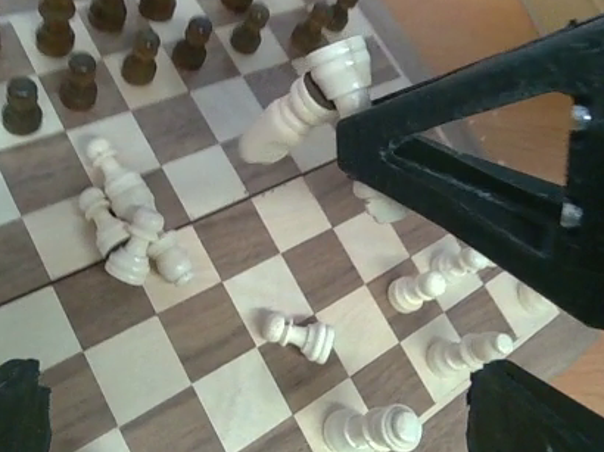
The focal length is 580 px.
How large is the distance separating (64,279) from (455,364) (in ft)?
0.548

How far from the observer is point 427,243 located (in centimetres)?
29.1

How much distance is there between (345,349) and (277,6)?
18.4 cm

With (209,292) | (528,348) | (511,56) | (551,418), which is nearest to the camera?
(551,418)

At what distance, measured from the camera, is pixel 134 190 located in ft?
0.729

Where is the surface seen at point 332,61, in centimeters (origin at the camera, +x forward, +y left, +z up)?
(16.0, -0.8, 4.6)

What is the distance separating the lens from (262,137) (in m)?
0.183

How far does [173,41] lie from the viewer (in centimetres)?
27.3

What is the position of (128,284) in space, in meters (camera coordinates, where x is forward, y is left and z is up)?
(0.223, 0.068, -0.023)

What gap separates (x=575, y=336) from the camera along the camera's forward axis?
0.310 metres

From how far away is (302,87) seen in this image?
0.553 feet

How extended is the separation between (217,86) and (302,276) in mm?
100

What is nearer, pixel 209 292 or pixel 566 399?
pixel 566 399

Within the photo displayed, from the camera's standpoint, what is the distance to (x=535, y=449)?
77 millimetres

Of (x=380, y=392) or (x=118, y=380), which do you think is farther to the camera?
(x=380, y=392)

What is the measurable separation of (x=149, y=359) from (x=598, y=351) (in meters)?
0.262

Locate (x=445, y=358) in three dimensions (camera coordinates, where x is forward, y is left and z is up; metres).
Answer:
(0.261, -0.062, -0.057)

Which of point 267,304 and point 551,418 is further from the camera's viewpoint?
point 267,304

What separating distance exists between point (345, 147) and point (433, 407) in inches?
5.89

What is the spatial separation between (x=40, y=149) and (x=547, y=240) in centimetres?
18.9

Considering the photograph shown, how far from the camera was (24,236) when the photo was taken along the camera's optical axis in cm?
21.3

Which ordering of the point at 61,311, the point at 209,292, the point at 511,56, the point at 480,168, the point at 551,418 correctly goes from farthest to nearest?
the point at 209,292
the point at 61,311
the point at 480,168
the point at 511,56
the point at 551,418

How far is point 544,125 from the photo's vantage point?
40.1 cm
